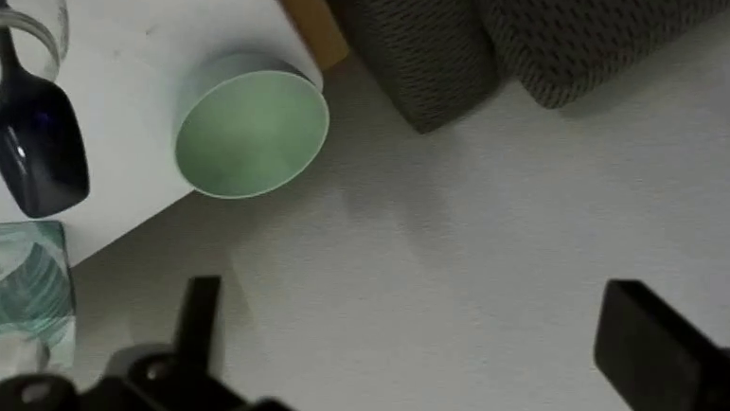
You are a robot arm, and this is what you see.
What's the distance from my viewpoint to the spot at (273, 236) in inches? Use a full sentence.

The camera is separated from the spot at (273, 236) by 39.6 in.

What's the distance from my viewpoint to the bowl @ (254, 134) in inches? Tell me briefly.

The camera is separated from the bowl @ (254, 134) by 27.0 in.

What's the distance from my viewpoint to the spot at (306, 369) in inches? Use a full sentence.

The camera is separated from the spot at (306, 369) by 35.7 in.

What's the distance from my viewpoint to the spot at (330, 146) in inches? Use a full sentence.

The camera is separated from the spot at (330, 146) by 40.5 in.

What's the distance from my viewpoint to the spot at (729, 95) in inches? Use a full sentence.

The camera is separated from the spot at (729, 95) by 33.7 in.

What's the distance from my viewpoint to the spot at (441, 342) in inches? Use a full sentence.

The camera is separated from the spot at (441, 342) by 33.8 in.

Is the spot at (430, 241) nearer the camera than the spot at (577, 409), or is it the reverse? Use a full sentence.

When the spot at (430, 241) and the spot at (577, 409) are compared by distance to the camera, the closer is the spot at (577, 409).

